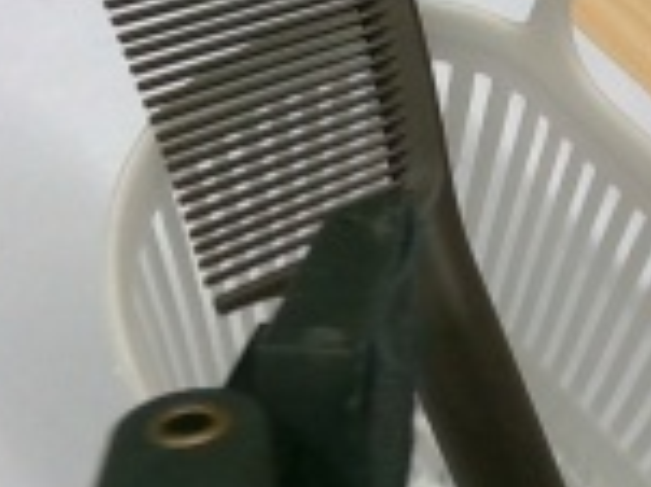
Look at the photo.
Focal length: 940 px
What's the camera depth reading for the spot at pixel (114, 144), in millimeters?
273 millimeters or so.

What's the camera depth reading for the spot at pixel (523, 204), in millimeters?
186 millimeters or so.

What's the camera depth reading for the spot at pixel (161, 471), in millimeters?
65 millimeters or so.

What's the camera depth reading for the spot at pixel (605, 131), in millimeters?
161 millimeters or so.

